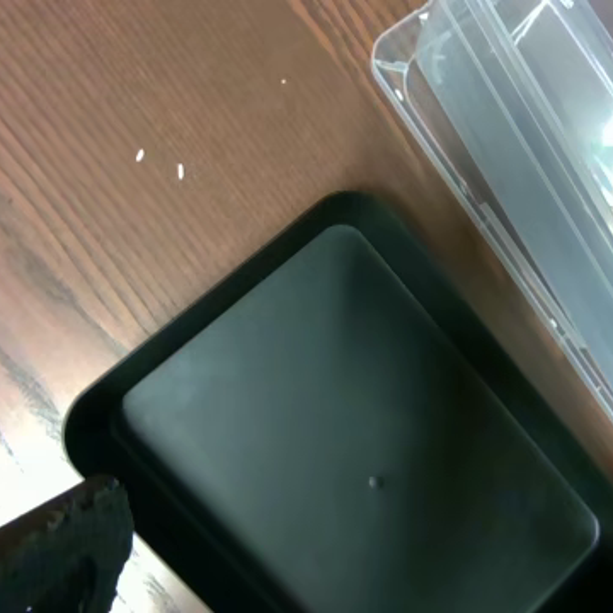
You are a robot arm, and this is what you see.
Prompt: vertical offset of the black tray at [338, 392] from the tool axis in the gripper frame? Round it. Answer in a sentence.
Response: The gripper's vertical error to the black tray at [338, 392], expressed in its own frame, is 4 inches down.

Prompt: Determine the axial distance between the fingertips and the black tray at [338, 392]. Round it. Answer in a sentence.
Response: In the pointing direction, the distance still to close between the jaws and the black tray at [338, 392] is 7 inches.

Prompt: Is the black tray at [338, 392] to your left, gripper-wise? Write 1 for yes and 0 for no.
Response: 1

